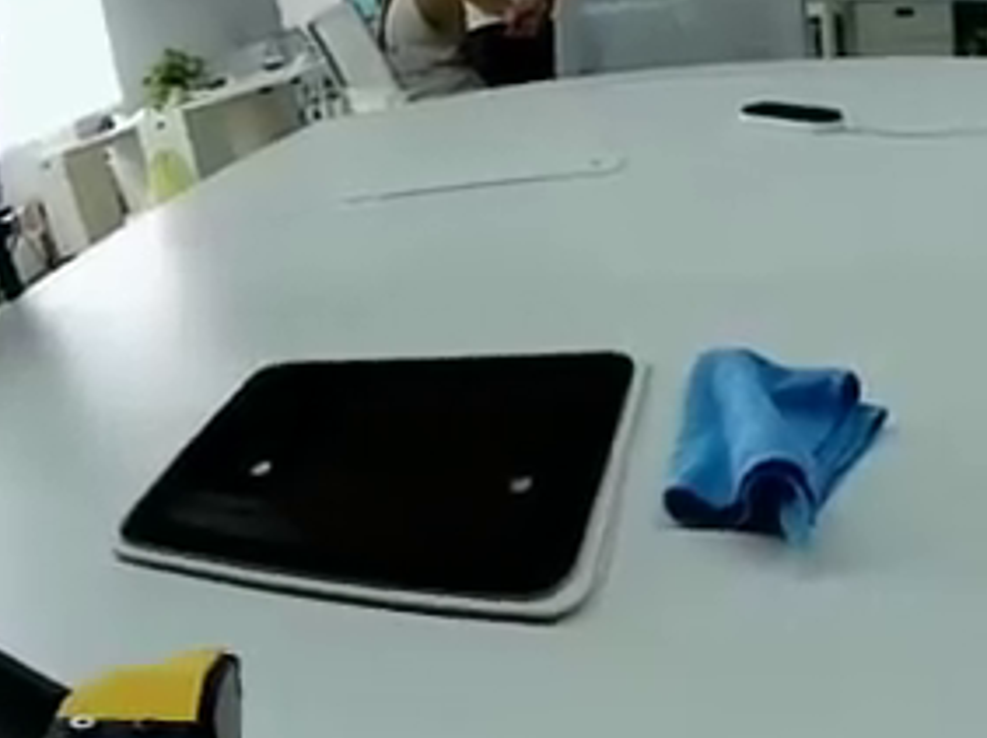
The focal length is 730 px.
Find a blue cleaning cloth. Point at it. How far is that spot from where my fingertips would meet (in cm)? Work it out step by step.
Where the fingertips would meet: pixel (654, 630), depth ~ 12.8 cm
Blue cleaning cloth: pixel (771, 442), depth ~ 23.4 cm
Ahead = object depth - fingertip depth = 23.4 - 12.8 = 10.6 cm
Right of the fingertips ~ 4.7 cm
Down from the fingertips ~ -1.9 cm
Total distance = sqrt(ahead**2 + right**2 + down**2) = sqrt(10.6**2 + 4.7**2 + (-1.9)**2) = 11.7 cm
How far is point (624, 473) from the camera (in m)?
0.283
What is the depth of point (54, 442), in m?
0.380
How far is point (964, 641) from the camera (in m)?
0.185
